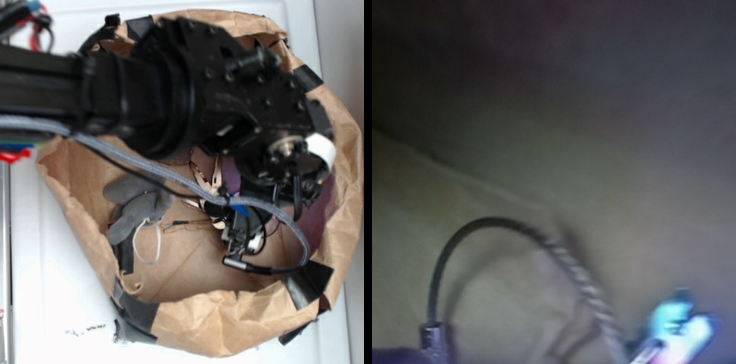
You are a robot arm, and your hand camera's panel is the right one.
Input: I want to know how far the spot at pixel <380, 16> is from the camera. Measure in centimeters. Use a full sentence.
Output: The spot at pixel <380, 16> is at a depth of 8.9 centimeters.
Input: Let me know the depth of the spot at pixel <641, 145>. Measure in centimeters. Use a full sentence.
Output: Looking through the camera, the spot at pixel <641, 145> is about 8.1 centimeters away.
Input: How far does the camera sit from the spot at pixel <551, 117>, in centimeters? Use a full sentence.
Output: The spot at pixel <551, 117> is at a depth of 8.5 centimeters.
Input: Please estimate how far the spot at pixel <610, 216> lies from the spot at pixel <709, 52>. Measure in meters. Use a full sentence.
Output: Measured point to point, the spot at pixel <610, 216> and the spot at pixel <709, 52> are 0.031 meters apart.
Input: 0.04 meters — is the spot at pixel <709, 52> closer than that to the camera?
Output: no
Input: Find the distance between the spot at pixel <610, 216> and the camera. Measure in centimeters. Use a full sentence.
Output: Along the camera's viewing axis, the spot at pixel <610, 216> is 8.2 centimeters out.
